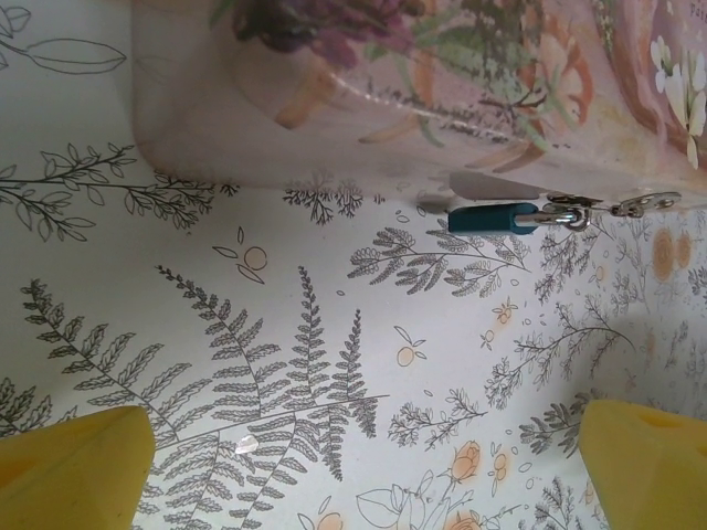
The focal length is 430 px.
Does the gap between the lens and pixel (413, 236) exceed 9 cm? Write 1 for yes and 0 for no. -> 1
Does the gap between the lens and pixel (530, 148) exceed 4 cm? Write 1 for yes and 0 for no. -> 1
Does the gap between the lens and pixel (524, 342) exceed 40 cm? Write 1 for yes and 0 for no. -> 0
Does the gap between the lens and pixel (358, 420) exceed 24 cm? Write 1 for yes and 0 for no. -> 0
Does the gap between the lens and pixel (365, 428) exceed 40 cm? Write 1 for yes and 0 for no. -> 0
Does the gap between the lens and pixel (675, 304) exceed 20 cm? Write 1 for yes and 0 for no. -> 1
